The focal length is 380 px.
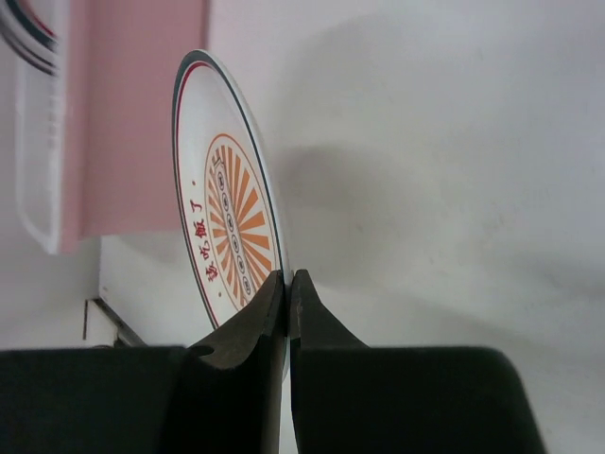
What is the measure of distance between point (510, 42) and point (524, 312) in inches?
5.54

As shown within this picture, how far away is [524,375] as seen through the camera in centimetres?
19.1

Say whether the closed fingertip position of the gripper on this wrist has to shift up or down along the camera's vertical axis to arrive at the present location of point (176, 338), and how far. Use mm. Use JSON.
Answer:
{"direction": "down", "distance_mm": 127}

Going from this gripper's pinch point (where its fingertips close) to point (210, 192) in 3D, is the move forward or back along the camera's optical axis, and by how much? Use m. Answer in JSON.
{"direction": "forward", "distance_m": 0.070}

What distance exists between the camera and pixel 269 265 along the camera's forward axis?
0.18 meters

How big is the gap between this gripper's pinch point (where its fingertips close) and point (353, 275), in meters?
0.13

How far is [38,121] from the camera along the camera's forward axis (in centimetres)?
55.3

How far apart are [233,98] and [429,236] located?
138mm

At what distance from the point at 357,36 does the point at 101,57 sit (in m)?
0.24

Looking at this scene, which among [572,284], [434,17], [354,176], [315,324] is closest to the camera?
[315,324]

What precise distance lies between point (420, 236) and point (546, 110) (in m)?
0.09

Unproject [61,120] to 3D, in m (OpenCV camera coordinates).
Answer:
(-0.217, -0.098, 0.331)

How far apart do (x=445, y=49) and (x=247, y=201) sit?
0.15 metres

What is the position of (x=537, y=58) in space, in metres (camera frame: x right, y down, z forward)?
(0.116, -0.085, 0.184)

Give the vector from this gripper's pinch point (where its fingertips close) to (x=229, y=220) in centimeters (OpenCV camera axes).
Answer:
(-3.6, -2.4, 5.7)

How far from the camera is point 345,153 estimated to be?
11.05 inches

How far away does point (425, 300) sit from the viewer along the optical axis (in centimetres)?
22.8

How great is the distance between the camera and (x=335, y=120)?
0.29m

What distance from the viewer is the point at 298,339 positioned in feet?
0.26

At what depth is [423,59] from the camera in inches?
9.13

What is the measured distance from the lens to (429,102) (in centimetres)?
22.9

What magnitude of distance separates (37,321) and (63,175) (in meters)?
0.58

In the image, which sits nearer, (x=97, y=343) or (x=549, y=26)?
(x=549, y=26)

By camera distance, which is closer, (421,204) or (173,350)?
(173,350)

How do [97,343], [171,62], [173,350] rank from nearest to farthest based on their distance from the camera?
[173,350], [171,62], [97,343]

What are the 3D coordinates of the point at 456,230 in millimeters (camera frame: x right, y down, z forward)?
(88, 0, 216)

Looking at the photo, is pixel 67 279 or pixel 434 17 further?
pixel 67 279
